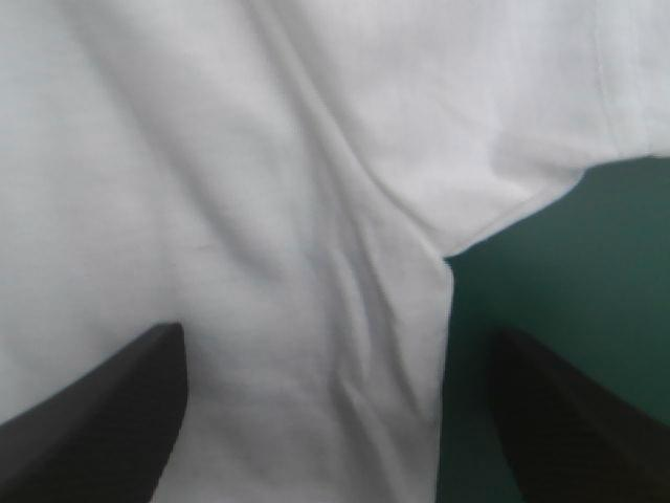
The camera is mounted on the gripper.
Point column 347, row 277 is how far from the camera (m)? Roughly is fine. Roughly 0.12 metres.
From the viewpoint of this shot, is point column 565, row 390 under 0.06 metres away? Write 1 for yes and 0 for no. 0
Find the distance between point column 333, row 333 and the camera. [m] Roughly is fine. Its depth is about 0.13 metres.
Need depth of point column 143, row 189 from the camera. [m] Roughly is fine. I'd say 0.12 metres.
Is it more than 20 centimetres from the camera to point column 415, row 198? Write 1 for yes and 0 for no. 0
